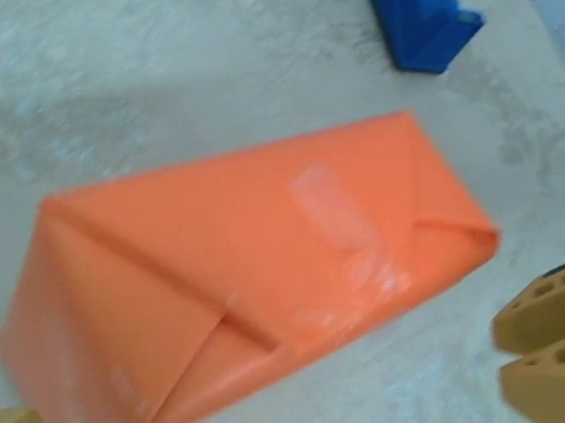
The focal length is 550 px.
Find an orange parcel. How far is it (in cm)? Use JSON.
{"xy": [182, 285], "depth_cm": 15.0}
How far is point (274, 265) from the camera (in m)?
0.165
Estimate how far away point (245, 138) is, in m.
0.373
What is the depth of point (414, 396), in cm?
37.0
